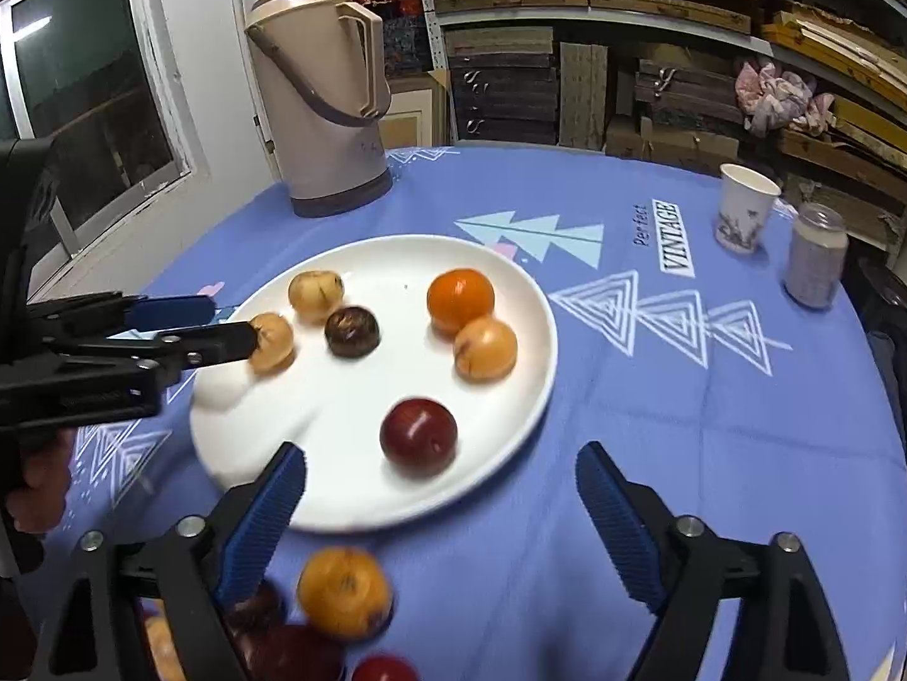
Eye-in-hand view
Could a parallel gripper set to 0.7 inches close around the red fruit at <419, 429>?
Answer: No.
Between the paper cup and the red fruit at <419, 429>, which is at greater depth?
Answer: The paper cup.
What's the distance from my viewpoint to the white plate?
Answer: 10 inches.
